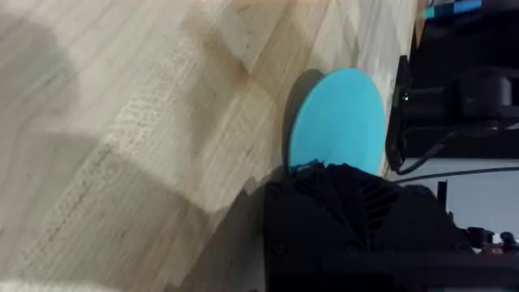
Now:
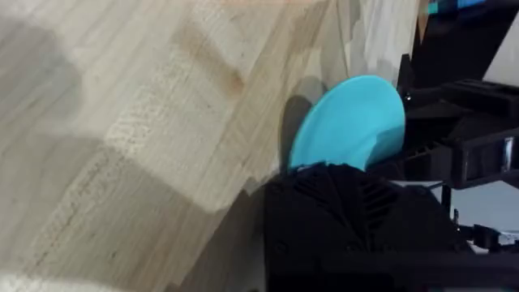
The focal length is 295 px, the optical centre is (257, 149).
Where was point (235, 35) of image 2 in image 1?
[241, 26]
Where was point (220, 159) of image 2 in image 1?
[225, 147]
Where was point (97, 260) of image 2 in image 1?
[107, 240]
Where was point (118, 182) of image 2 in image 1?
[128, 164]
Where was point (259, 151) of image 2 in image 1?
[263, 142]
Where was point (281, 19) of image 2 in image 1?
[285, 14]
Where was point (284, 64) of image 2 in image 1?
[287, 58]
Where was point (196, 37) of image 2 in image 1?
[204, 26]
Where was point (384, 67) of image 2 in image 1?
[383, 67]
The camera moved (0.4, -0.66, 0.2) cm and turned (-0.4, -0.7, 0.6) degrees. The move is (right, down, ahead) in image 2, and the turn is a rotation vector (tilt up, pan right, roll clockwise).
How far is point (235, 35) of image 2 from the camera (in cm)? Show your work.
Same point in image 1: (241, 26)
Lens distortion: small
Corrected for the turn = (241, 26) rotated by (0.4, 0.7, -0.6) degrees = (243, 24)
Shift in y = 24 - 35 = -11 px
Pixels from centre = 24 - 149 = -125 px
Depth = (focal length × move down - pixels from centre × move ahead) / shift = (295 × (-0.66) - (-125) × 0.2) / (-11) = (-194.7 - (-25)) / (-11) = -169.7 / (-11) = 15.4 cm
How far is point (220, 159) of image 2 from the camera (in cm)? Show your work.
Same point in image 1: (225, 147)
Lens distortion: small
Corrected for the turn = (225, 147) rotated by (0.4, 0.7, -0.6) degrees = (229, 145)
Shift in y = 145 - 159 = -14 px
Pixels from centre = 145 - 149 = -4 px
Depth = (focal length × move down - pixels from centre × move ahead) / shift = (295 × (-0.66) - (-4) × 0.2) / (-14) = (-194.7 - (-0.8)) / (-14) = -193.9 / (-14) = 13.8 cm
